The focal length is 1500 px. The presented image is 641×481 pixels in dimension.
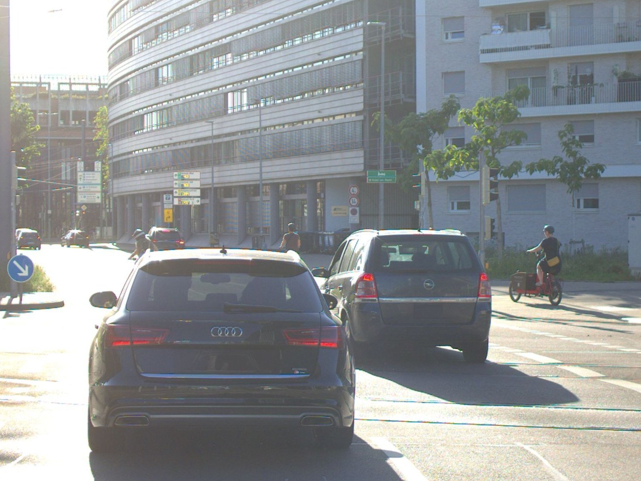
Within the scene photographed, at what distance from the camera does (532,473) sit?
1001cm

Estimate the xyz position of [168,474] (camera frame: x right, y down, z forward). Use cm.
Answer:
(-101, 154, 997)

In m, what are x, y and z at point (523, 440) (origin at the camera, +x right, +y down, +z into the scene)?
(1.61, 1.57, 11.91)

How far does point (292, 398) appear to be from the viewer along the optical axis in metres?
9.26

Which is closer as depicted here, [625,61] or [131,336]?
[131,336]

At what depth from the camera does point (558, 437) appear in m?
12.2

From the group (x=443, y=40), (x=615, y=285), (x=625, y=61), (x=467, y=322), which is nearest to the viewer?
(x=467, y=322)

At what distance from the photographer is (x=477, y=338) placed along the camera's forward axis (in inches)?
671

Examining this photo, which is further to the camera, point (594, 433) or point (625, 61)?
point (625, 61)

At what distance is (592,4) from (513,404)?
197ft

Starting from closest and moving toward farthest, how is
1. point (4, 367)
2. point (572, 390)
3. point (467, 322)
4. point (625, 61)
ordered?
point (572, 390)
point (467, 322)
point (4, 367)
point (625, 61)

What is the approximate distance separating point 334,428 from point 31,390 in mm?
7431

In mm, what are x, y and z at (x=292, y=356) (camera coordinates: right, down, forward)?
(-176, 720, 9400)

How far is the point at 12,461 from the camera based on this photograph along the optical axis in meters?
10.4

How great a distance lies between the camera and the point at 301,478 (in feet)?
32.0

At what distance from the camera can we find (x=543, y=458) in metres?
10.7

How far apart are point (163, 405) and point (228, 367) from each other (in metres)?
0.47

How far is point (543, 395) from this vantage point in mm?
15097

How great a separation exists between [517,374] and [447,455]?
679 centimetres

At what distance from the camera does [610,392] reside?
1524cm

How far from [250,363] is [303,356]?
33 centimetres

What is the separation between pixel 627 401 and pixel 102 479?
6.58 metres
